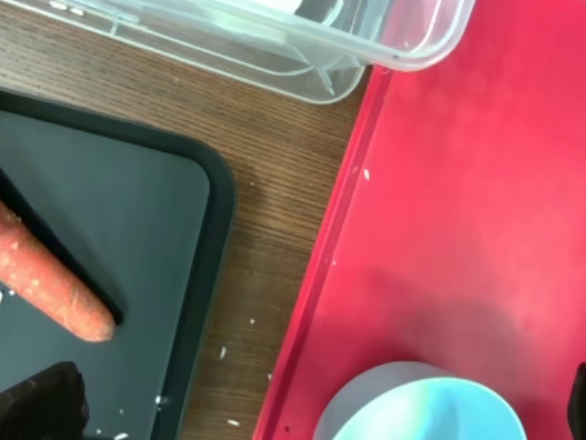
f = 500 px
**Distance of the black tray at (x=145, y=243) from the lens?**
0.254 meters.

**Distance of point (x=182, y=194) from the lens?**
0.254 meters.

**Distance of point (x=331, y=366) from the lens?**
0.282 meters.

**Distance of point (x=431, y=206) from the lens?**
0.278 meters.

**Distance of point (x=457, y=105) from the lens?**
0.271 meters.

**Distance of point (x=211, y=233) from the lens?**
0.256 meters.

